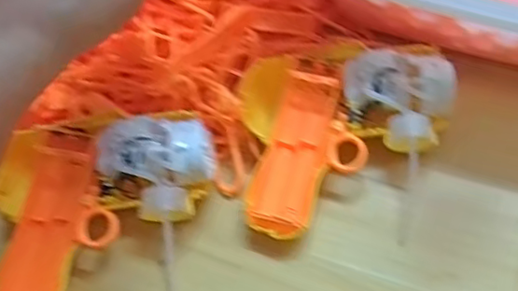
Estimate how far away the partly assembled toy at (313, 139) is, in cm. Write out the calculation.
Opposite edges: (237, 92), (457, 92)
Real span ≈ 14.1 cm
Span in pixels = 457 − 237 = 220 px
Focal length ≈ 590 px
Depth = focal length × real span ÷ span in pixels = 590 × 14.1 ÷ 220 = 37.8 cm
